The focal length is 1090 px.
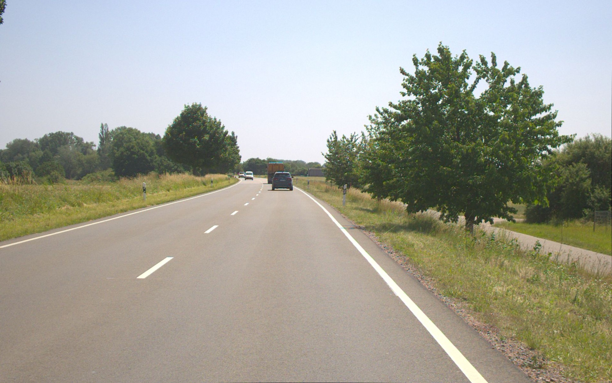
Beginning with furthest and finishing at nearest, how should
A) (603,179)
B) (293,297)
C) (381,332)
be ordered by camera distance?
(603,179) → (293,297) → (381,332)

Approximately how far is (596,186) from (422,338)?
47.3 m

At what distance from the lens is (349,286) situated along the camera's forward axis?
14610 mm

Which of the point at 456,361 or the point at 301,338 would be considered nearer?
the point at 456,361

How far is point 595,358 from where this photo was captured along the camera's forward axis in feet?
31.3

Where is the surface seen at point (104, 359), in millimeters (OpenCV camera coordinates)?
(-1621, 1383, 8859)

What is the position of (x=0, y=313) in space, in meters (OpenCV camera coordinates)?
(-3.21, 1.33, 11.56)

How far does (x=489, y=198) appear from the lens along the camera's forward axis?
1245 inches

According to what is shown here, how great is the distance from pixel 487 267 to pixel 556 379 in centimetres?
1119

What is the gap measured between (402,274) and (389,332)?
594 centimetres

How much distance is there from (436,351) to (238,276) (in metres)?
6.76

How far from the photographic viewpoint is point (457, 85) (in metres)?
31.7

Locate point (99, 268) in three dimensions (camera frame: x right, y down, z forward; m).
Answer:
(-3.14, 1.24, 16.76)

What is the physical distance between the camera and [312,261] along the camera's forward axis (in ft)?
61.5

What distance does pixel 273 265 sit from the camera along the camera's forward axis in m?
18.0

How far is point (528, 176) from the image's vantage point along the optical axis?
30241 mm

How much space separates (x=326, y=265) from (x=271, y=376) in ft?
32.1

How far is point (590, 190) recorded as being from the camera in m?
55.5

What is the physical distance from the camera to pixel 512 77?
3114cm

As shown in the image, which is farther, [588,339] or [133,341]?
[588,339]

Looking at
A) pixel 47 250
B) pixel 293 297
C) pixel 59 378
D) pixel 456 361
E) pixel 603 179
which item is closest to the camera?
pixel 59 378

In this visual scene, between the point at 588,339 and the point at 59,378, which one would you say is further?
the point at 588,339

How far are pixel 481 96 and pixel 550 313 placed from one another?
2033 cm
